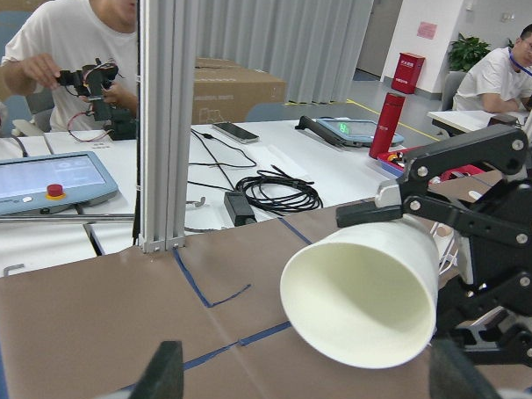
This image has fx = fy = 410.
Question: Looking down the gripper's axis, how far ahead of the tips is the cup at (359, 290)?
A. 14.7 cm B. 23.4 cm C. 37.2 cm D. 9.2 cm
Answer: D.

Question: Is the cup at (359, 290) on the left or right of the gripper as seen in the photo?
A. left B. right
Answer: B.

